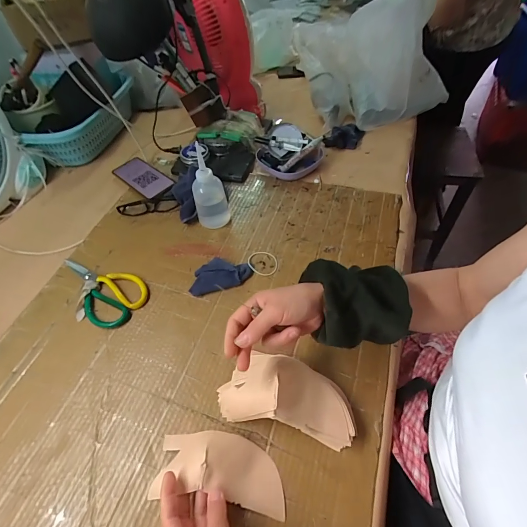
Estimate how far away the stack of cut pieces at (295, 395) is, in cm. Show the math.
Edges: (216, 391), (356, 430)
Physical size parallel to the image plane ≈ 18.8 cm
Size in pixels = sqrt((356 - 216)^2 + (430 - 391)^2) = 145 px
Focal length ≈ 320 px
Depth = focal length * physical size / size in pixels = 320 * 18.8 / 145 = 41.5 cm
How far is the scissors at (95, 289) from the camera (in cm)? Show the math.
Edges: (65, 261), (148, 299)
Physical size parallel to the image plane ≈ 16.4 cm
Size in pixels = sqrt((148 - 65)^2 + (299 - 261)^2) = 91 px
Depth = focal length * physical size / size in pixels = 320 * 16.4 / 91 = 57.7 cm
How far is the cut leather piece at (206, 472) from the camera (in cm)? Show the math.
Edges: (150, 485), (285, 508)
Physical size parallel to the image plane ≈ 16.5 cm
Size in pixels = sqrt((285 - 150)^2 + (508 - 485)^2) = 137 px
Depth = focal length * physical size / size in pixels = 320 * 16.5 / 137 = 38.5 cm
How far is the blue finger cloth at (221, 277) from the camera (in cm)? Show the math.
Edges: (189, 289), (253, 271)
Physical size parallel to the image plane ≈ 11.8 cm
Size in pixels = sqrt((253 - 189)^2 + (289 - 271)^2) = 66 px
Depth = focal length * physical size / size in pixels = 320 * 11.8 / 66 = 57.2 cm
